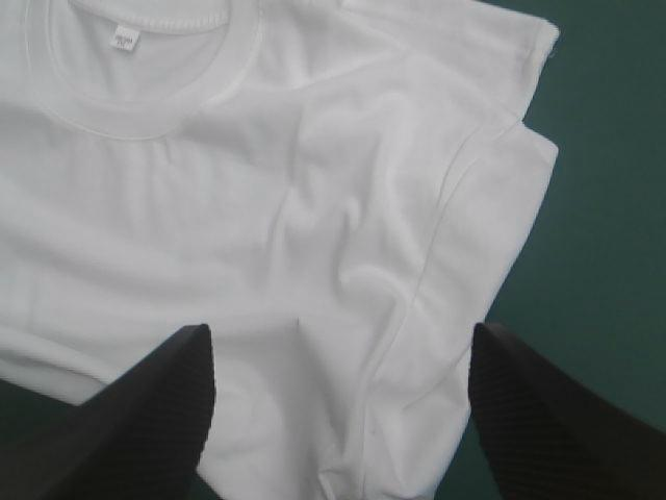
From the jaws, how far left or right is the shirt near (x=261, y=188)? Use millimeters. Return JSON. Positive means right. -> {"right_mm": -44}
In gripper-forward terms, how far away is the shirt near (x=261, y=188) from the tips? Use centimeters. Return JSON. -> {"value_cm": 19.5}
